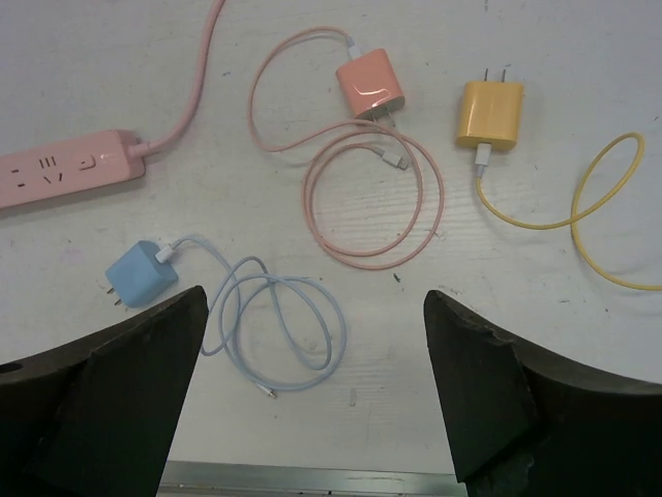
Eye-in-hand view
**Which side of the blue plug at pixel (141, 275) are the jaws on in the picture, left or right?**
right

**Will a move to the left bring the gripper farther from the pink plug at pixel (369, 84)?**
yes

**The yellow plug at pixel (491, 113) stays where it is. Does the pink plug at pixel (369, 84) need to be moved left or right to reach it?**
right

